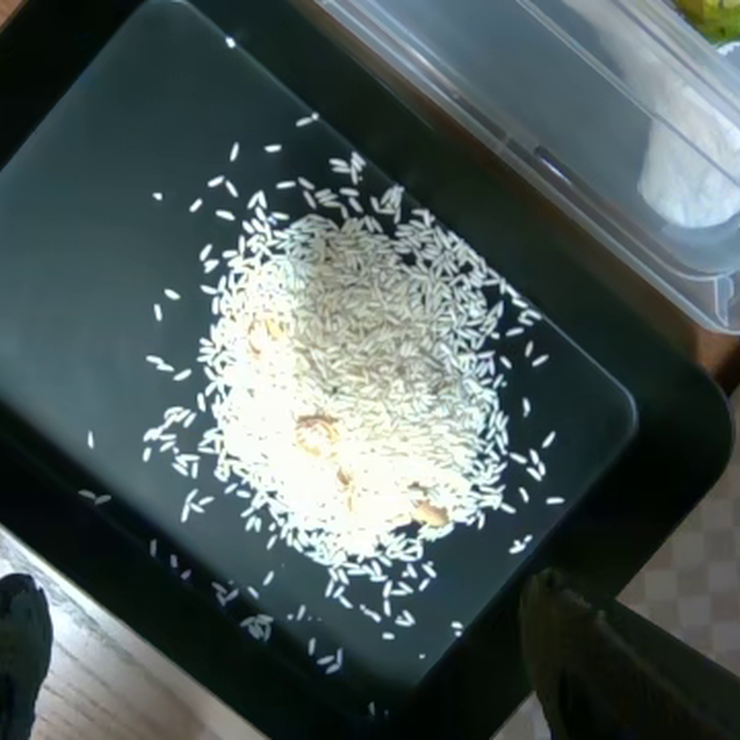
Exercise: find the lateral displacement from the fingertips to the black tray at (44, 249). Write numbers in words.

eighty-seven millimetres to the left

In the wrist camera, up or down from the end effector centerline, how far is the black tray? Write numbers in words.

four millimetres up

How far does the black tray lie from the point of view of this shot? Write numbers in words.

two hundred forty-six millimetres

